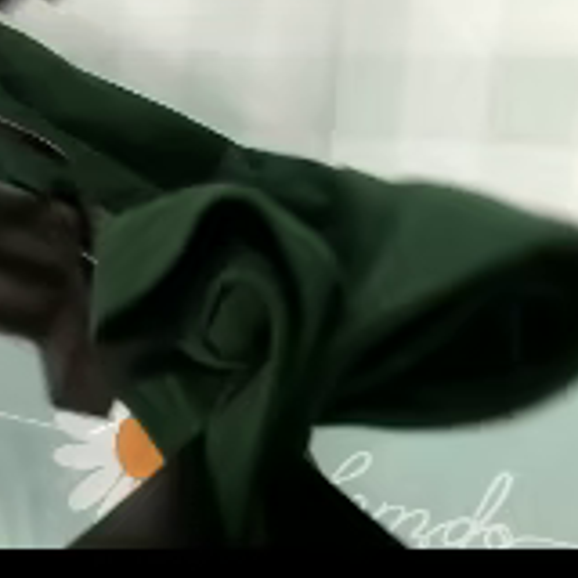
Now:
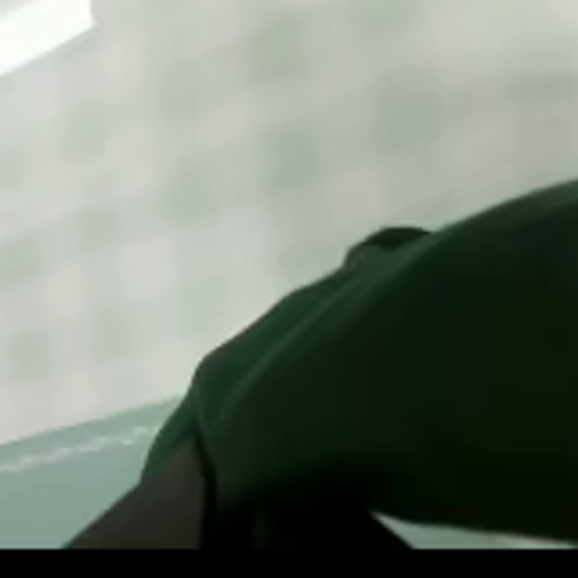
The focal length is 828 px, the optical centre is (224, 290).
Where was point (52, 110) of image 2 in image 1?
out of view
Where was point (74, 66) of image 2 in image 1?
out of view
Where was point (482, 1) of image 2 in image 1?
out of view
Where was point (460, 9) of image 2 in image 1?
out of view
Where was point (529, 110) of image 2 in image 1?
out of view
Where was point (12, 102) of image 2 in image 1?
out of view
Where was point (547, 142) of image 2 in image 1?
out of view
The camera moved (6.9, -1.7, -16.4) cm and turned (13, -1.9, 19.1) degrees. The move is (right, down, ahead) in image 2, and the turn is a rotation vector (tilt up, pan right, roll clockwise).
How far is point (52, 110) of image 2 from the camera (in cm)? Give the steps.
Same point in image 1: out of view, so can't triangulate
Depth by eye: about 67.0 cm
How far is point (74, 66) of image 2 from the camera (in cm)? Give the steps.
Same point in image 1: out of view, so can't triangulate
Depth by eye: about 66.3 cm
